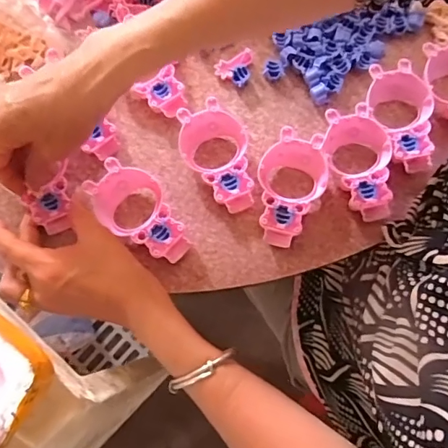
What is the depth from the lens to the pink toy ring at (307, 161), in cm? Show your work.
Edge pixels: (317, 146), (264, 237)
Real size parallel to the image plane: about 9.6 cm
Size in pixels = sqrt((317 - 264)^2 + (237 - 146)^2) = 105 px
Focal length: about 450 px
Depth = focal length * real size / size in pixels = 450 * 9.6 / 105 = 41.1 cm
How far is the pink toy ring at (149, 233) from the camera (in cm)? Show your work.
Edge pixels: (103, 163), (189, 247)
Real size parallel to the image plane: about 10.6 cm
Size in pixels = sqrt((189 - 103)^2 + (247 - 163)^2) = 120 px
Depth = focal length * real size / size in pixels = 450 * 10.6 / 120 = 39.8 cm
